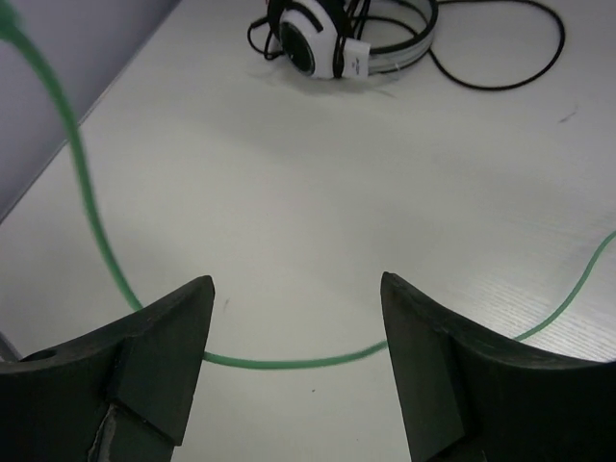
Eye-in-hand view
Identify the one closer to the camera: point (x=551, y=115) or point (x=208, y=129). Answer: point (x=551, y=115)
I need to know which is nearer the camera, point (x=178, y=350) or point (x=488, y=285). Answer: point (x=178, y=350)
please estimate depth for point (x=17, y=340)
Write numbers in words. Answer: forty-seven centimetres
